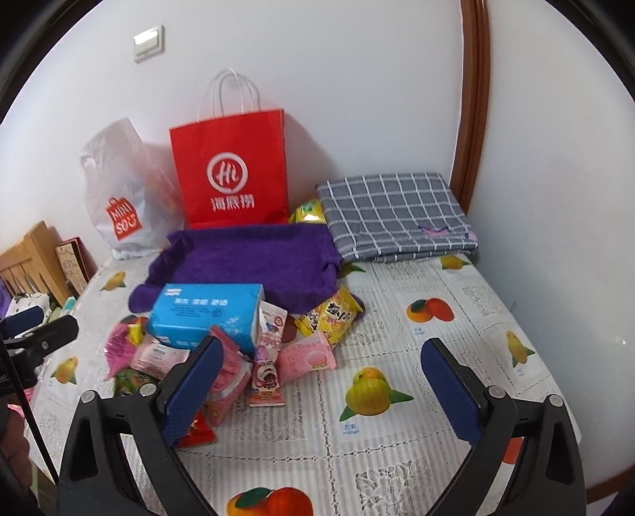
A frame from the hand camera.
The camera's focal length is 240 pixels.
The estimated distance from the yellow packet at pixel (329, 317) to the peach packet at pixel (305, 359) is 6.0 centimeters.
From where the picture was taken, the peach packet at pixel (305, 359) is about 26.8 centimeters away.
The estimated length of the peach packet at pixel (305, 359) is 6.7 centimeters.
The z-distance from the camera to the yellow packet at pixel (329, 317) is 29.7 centimeters.
